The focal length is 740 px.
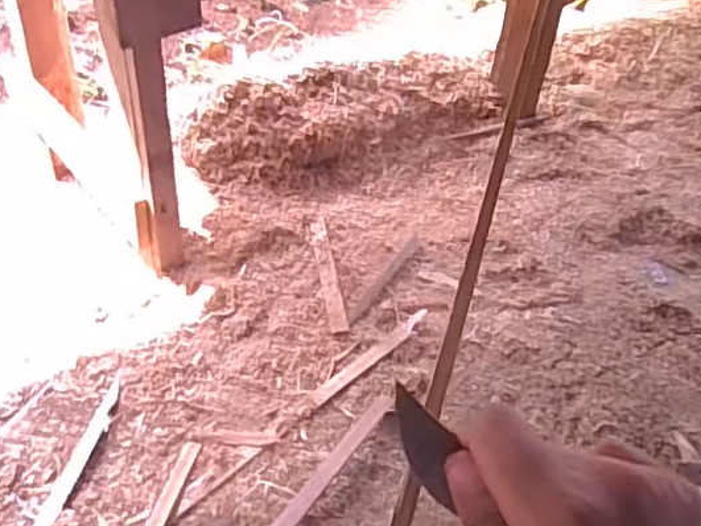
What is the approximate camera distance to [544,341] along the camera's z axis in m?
1.13

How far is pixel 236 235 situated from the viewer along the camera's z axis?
1.25m

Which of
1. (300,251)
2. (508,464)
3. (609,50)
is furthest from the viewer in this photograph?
(609,50)

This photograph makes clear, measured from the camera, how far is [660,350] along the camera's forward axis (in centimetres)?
113.4

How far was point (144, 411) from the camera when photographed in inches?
39.22

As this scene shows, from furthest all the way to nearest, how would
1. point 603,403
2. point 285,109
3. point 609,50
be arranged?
point 609,50
point 285,109
point 603,403

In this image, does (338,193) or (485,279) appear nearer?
(485,279)

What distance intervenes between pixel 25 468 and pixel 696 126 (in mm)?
1524

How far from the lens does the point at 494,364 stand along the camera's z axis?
1.09 meters

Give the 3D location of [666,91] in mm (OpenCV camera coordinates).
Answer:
(765, -414, 1809)

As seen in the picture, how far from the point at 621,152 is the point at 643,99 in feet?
0.83

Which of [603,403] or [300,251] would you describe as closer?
[603,403]

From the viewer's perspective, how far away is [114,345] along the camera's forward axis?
109.4 centimetres

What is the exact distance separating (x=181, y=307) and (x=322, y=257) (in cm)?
24.9

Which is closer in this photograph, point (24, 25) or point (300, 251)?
point (300, 251)

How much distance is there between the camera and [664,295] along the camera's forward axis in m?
1.25

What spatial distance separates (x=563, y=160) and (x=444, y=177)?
0.27 metres

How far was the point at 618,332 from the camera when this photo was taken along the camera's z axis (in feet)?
3.80

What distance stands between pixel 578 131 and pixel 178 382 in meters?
1.08

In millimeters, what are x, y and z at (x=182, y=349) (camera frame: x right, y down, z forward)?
(-246, 127, 1082)

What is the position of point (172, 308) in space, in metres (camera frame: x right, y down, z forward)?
(-0.278, 0.071, 1.152)

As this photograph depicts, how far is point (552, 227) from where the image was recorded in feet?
4.56

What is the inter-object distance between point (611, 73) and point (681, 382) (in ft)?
3.28
